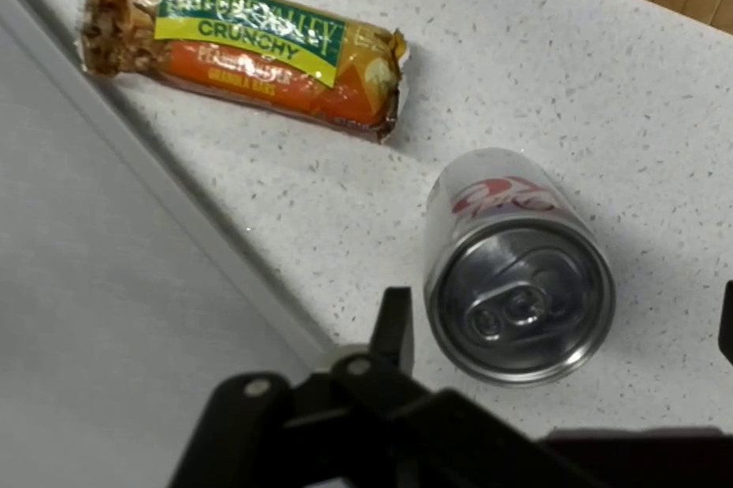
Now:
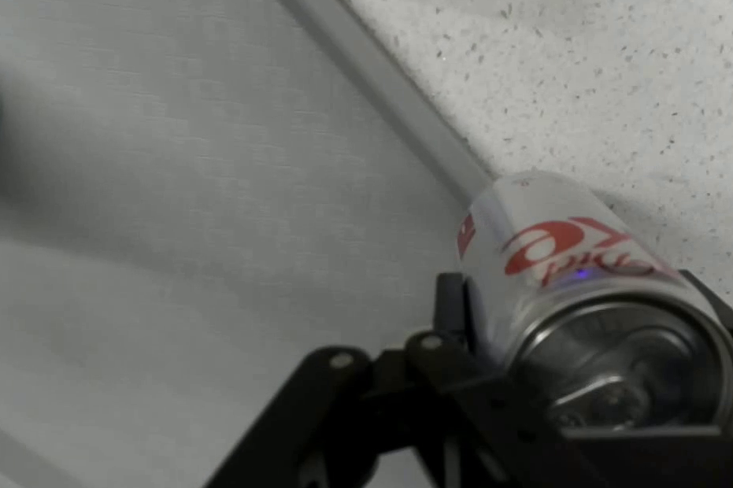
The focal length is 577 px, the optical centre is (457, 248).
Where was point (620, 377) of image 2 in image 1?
moved
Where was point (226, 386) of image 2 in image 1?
[40, 480]
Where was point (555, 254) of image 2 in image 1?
moved
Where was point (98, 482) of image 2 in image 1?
out of view
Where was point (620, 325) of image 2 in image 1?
moved
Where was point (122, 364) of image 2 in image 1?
out of view
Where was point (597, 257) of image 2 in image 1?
moved
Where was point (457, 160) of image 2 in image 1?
[263, 291]
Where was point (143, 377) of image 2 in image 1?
out of view
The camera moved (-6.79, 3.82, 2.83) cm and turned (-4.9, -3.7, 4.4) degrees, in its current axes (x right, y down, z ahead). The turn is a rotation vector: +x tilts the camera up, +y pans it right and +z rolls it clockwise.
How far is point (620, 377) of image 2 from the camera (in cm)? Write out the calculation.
Match in image 1: it moved, so can't triangulate
Estimated depth ≈ 11.8 cm
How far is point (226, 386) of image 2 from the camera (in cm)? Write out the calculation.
Match in image 1: (40, 480)
Lens distortion: small
Without the rotation = (40, 480) rotated by (4.9, 3.7, -4.4) degrees = (121, 444)
Parallax in x = 121 − 226 = -105 px
Pixels from centre = 121 − 457 = -336 px
Depth = (focal length × move right − pixels from centre × move ahead) / parallax = (577 × (-6.79) − (-336) × 2.83) / (-105) = (-3917.83 − (-950.88)) / (-105) = -2966.95 / (-105) = 28.3 cm
